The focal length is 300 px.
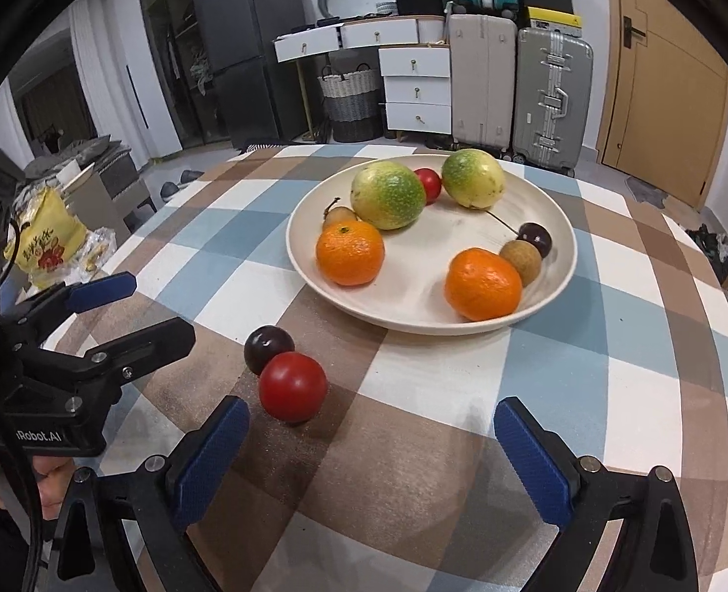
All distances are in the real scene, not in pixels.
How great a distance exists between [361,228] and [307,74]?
2.312 m

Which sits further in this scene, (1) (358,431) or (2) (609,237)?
(2) (609,237)

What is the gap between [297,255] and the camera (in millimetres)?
211

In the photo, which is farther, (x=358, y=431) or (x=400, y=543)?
(x=358, y=431)

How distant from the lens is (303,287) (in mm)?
223

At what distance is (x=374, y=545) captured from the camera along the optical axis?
104 mm

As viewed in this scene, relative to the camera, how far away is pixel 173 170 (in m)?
2.483

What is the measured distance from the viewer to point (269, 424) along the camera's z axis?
0.502 feet

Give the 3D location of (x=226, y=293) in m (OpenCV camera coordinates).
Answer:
(-0.113, -0.004, 0.232)

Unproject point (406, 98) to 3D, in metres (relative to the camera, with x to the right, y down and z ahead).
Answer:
(0.238, -1.171, 1.497)

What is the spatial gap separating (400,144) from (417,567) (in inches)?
77.97

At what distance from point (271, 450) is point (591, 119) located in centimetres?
255.4

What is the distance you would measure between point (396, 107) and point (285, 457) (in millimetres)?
1896

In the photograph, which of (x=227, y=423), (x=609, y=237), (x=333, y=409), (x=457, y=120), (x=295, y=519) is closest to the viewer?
(x=227, y=423)

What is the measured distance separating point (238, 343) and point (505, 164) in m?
0.363

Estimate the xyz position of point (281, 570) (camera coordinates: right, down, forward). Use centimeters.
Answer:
(-4.1, 13.1, 9.7)

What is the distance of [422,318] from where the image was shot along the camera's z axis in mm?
183

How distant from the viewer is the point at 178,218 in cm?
35.6

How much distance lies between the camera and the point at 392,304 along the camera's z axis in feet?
0.637

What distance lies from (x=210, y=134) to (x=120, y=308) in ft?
10.414

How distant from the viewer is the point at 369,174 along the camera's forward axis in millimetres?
213

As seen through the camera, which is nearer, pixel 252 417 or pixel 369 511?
pixel 369 511

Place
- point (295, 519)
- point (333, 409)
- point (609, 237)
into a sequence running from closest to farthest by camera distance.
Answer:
point (295, 519) < point (333, 409) < point (609, 237)
